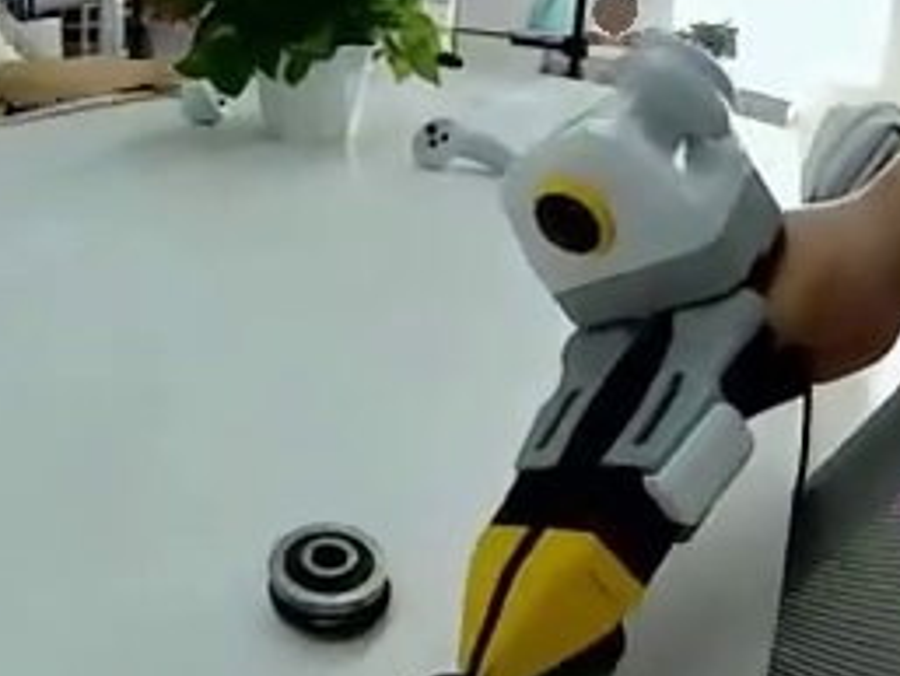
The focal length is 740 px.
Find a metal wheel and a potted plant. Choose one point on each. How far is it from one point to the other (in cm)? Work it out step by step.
Metal wheel: pixel (330, 579), depth ≈ 24.3 cm
Potted plant: pixel (309, 1), depth ≈ 74.9 cm
Difference in the image plane ≈ 51.6 cm
Depth difference = 74.9 - 24.3 = 50.6 cm
Distance = √(difference in the image plane² + depth difference²) = √(51.6² + 50.6²) = 72.3 cm
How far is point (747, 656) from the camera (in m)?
0.248
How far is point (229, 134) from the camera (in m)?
0.899
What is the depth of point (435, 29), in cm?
84.6
